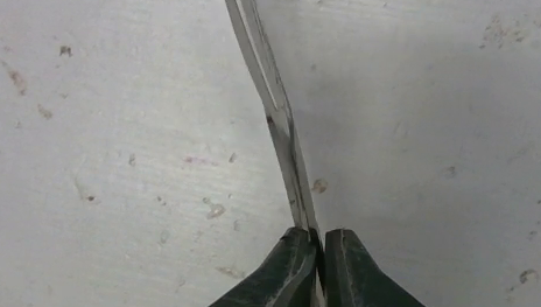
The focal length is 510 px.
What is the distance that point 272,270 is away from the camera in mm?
105

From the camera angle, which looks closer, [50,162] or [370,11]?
[370,11]

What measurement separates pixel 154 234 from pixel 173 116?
43 mm

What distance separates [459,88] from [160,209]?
109 millimetres

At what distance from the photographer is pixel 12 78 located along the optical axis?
0.181m

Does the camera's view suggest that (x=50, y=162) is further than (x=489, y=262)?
Yes

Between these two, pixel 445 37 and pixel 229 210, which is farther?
pixel 229 210

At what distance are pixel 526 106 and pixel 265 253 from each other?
100mm

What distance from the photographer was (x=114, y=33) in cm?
17.1

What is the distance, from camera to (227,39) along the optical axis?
165 millimetres

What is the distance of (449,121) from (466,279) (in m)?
0.055

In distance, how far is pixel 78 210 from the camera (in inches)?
7.37

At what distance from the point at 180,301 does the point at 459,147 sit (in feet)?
0.371

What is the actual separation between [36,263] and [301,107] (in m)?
0.115

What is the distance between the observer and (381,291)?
90mm

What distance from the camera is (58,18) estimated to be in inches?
6.84

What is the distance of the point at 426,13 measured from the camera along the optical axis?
152 mm

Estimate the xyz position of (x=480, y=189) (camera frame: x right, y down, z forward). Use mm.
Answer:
(69, 12, 159)

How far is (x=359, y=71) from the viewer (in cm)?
15.9

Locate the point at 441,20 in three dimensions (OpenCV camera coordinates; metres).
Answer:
(0.052, -0.041, 0.151)

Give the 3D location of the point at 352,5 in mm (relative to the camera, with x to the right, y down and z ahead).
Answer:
(26, -45, 155)
